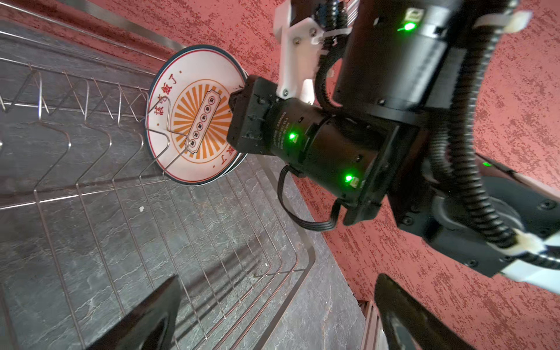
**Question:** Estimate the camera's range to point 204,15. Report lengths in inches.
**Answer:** 15.8

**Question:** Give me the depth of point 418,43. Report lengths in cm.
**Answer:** 9.7

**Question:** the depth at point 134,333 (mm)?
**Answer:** 65

